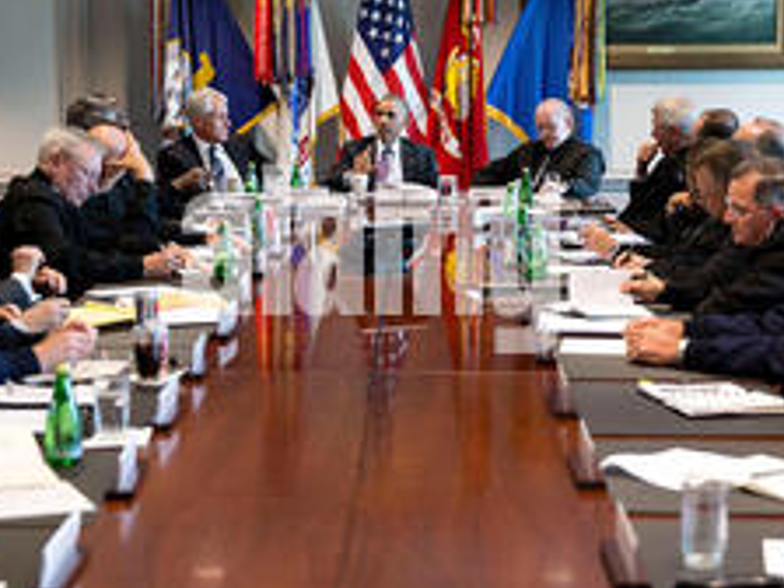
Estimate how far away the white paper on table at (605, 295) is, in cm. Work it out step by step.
Opposite edges: (568, 306), (644, 307)
True size ≈ 24.6 cm
Size in the image = sqrt((644 - 568)^2 + (307 - 306)^2) = 76 px
Focal length ≈ 1620 px
Depth = focal length * true size / size in the image = 1620 * 24.6 / 76 = 524.4 cm
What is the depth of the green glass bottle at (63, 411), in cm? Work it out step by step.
Opposite edges: (63, 364), (63, 470)
True size ≈ 19.3 cm
Size in the image = 470 - 364 = 106 px
Depth = focal length * true size / size in the image = 1620 * 19.3 / 106 = 295.0 cm
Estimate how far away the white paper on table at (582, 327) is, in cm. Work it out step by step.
Opposite edges: (533, 324), (622, 330)
True size ≈ 25.1 cm
Size in the image = sqrt((622 - 533)^2 + (330 - 324)^2) = 89 px
Depth = focal length * true size / size in the image = 1620 * 25.1 / 89 = 456.9 cm
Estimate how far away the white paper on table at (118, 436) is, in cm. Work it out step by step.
Opposite edges: (84, 438), (151, 438)
True size ≈ 13.1 cm
Size in the image = 151 - 84 = 67 px
Depth = focal length * true size / size in the image = 1620 * 13.1 / 67 = 316.7 cm
